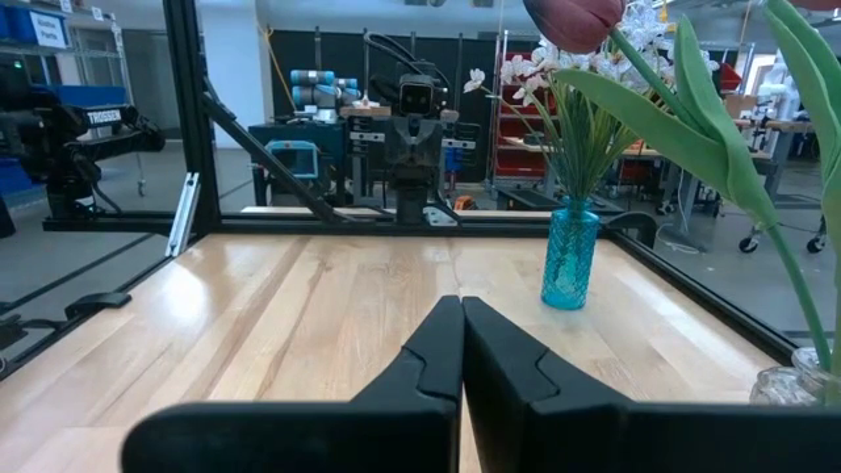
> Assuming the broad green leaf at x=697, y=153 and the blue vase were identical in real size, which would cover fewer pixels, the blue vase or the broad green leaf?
the blue vase
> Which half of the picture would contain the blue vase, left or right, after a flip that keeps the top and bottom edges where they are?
left
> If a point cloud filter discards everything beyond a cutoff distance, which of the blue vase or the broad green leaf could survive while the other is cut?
the broad green leaf
